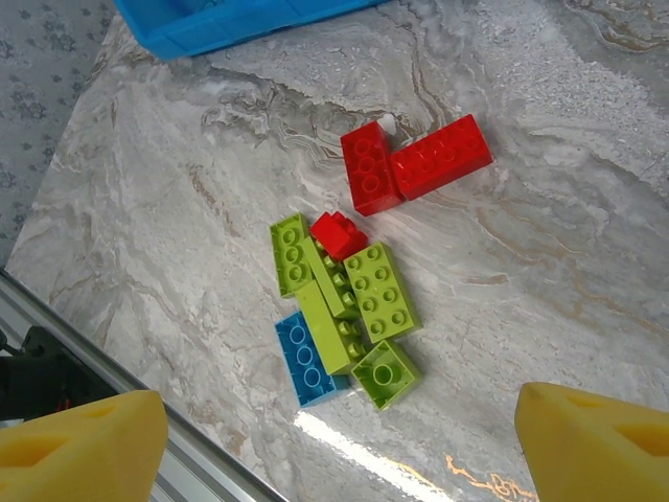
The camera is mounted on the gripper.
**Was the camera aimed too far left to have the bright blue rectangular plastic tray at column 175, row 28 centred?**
No.

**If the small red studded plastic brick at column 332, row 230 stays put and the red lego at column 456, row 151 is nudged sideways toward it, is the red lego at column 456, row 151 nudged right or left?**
Left.

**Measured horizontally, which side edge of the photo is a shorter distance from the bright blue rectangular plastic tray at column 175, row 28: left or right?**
Left.

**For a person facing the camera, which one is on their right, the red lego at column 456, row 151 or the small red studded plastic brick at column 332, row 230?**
The small red studded plastic brick.

